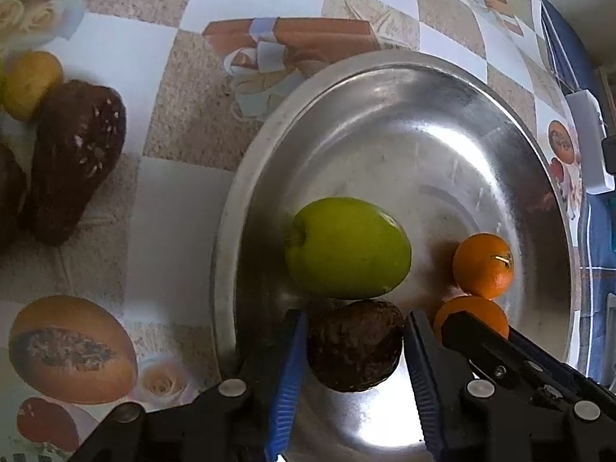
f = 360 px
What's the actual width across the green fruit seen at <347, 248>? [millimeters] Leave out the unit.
50
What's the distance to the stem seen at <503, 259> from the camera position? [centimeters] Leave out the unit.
17
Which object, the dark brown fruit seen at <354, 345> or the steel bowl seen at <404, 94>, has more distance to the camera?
steel bowl
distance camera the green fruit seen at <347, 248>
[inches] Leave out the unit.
5
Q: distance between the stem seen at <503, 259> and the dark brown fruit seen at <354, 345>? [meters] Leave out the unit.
0.10
